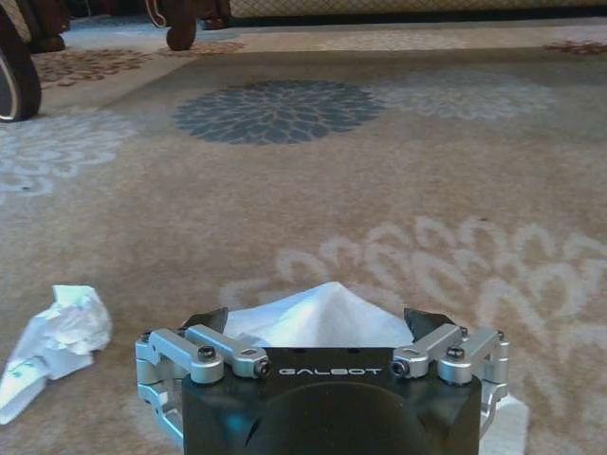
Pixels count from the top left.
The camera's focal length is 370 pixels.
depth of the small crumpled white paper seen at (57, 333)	22 cm.
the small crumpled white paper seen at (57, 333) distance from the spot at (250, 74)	79 cm.
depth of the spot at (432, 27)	139 cm.
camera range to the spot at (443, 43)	111 cm.
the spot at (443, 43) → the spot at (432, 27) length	35 cm.
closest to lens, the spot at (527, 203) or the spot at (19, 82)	The spot at (527, 203).
